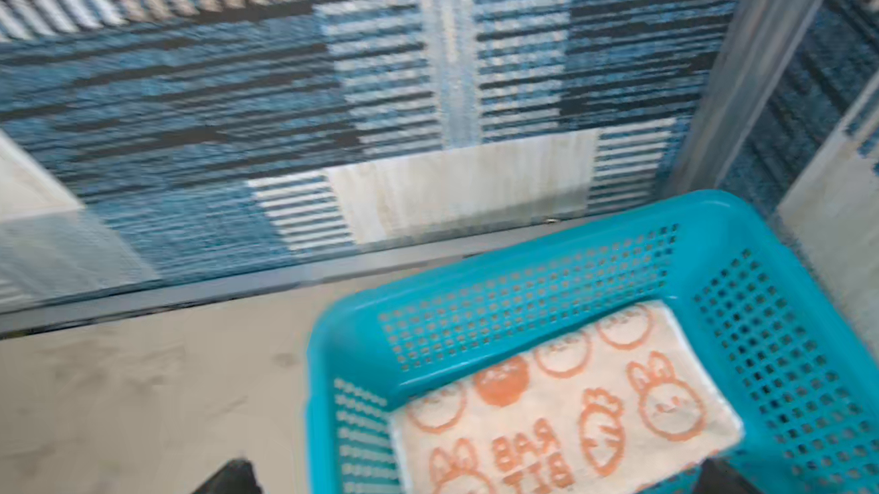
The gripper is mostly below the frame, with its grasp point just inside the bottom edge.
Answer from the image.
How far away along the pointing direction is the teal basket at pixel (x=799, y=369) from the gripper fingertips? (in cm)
Around 18.5 cm

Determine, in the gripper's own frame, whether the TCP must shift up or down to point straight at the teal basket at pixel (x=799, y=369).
Down

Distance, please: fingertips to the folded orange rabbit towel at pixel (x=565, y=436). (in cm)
Around 29.0 cm

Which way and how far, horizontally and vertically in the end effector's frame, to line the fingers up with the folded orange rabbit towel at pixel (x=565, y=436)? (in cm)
Right 7.3 cm; down 20.7 cm

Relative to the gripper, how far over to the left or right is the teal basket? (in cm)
Right 23.4 cm

